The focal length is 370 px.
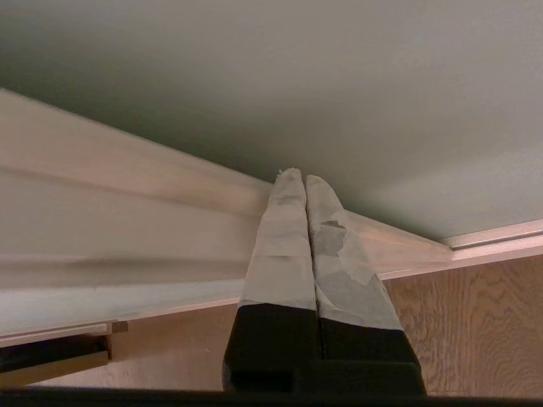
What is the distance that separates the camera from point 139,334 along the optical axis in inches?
44.23

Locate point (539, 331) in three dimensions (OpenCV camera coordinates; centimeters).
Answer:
(45.3, 21.7, 61.4)

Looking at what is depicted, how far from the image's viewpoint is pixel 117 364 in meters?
1.154

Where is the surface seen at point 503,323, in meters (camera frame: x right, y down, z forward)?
(0.407, 0.211, 0.639)

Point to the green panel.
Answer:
[356, 84]

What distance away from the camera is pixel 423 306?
2.316 ft

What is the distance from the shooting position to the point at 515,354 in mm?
627

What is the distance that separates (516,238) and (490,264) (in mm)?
79

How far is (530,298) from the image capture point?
2.051ft

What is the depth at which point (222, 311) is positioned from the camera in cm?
93.6

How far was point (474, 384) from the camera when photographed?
65.1 centimetres

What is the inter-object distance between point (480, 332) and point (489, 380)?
8.2cm

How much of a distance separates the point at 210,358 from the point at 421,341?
0.526m

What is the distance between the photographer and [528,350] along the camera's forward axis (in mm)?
618

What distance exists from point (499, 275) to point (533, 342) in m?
0.119
